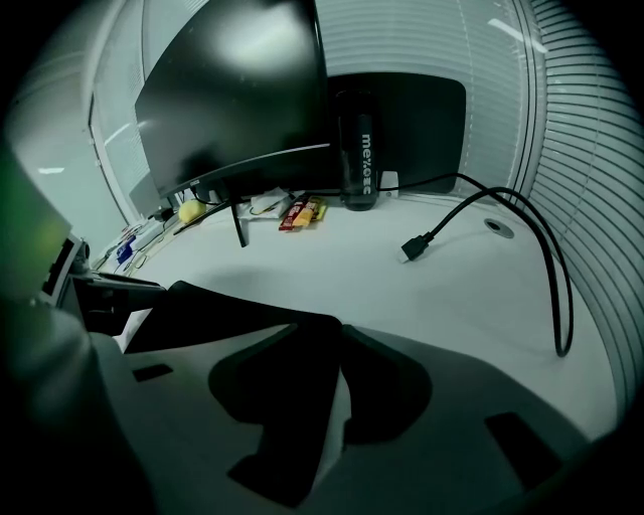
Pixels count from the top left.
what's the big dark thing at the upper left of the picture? it's a computer monitor with its screen off.
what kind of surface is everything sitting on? a white desk
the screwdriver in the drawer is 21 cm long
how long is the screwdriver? 21 cm
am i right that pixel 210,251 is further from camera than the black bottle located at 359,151 yes
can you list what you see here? there's a monitor, a black bottle, a black cable, some small colorful packets and a yellow object on a desk by window blinds.
